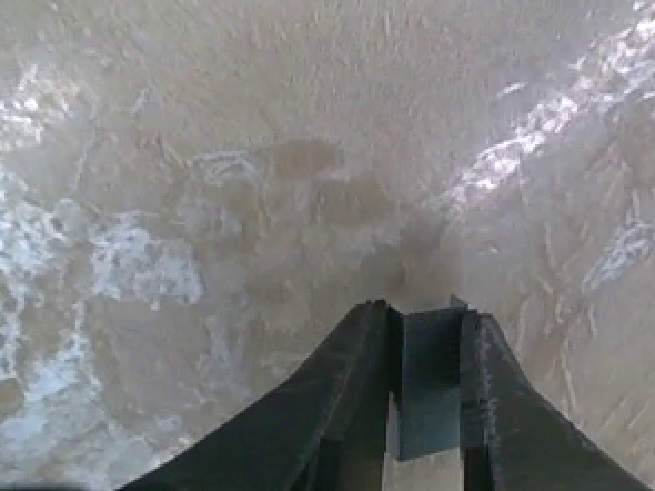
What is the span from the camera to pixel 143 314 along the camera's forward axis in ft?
0.549

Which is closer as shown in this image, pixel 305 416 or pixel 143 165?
pixel 305 416

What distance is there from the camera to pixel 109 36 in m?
0.153

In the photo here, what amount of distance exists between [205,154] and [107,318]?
0.036 metres

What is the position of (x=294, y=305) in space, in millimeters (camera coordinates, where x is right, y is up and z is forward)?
(-6, -11, 167)

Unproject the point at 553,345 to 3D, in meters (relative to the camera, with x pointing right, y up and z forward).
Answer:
(0.045, -0.020, 0.169)

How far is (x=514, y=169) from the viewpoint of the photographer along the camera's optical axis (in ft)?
0.520

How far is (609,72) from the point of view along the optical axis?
153mm

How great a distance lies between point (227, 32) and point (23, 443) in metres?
0.086

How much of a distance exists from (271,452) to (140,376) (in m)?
0.088

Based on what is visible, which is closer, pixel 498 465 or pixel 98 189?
pixel 498 465

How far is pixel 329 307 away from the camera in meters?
0.167

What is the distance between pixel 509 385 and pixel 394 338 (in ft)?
0.137

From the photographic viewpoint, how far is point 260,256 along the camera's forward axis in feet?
0.538

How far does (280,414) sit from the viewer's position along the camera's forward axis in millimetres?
99

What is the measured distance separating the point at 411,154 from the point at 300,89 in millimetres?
23

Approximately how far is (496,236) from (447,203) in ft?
0.038

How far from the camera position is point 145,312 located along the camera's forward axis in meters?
0.167

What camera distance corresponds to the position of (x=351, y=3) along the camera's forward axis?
5.92 inches

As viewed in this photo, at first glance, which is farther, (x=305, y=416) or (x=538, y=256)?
(x=538, y=256)

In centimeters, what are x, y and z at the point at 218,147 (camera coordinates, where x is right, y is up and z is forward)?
(-1.9, 1.8, 15.8)
